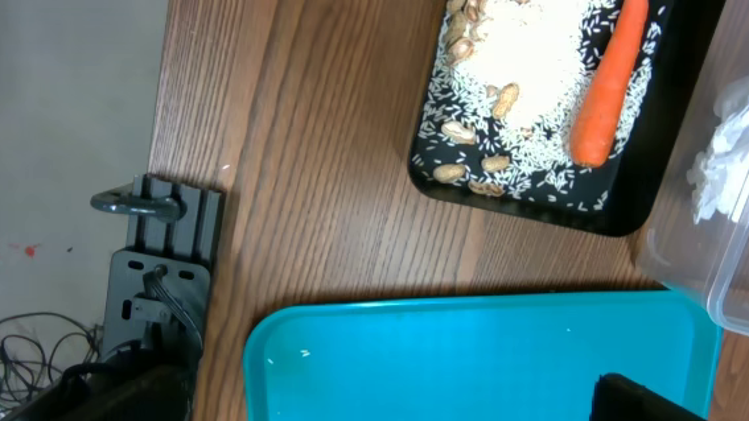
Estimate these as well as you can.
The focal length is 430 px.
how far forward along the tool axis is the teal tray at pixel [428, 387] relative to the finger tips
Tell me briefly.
The teal tray at pixel [428, 387] is 21.1 cm ahead.
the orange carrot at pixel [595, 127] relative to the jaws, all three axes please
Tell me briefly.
Head 14.9 cm right, 0.9 cm up and 24.4 cm forward.
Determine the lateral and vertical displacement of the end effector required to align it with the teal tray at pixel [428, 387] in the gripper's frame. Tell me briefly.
It's 3.4 cm right and 21.1 cm down.
